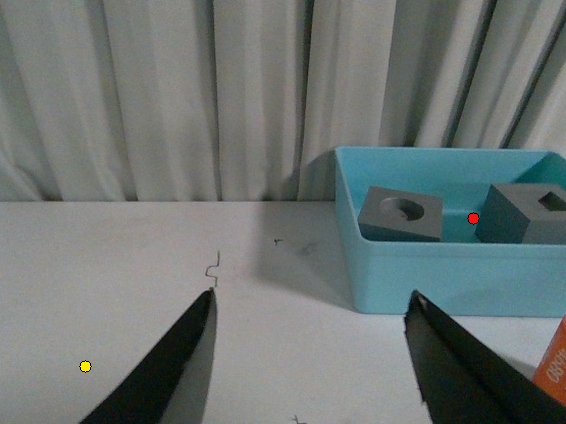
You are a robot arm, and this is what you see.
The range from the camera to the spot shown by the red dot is 620 millimeters.
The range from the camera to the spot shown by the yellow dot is 387 millimeters.
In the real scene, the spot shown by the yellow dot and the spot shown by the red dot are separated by 550 millimeters, point to point.
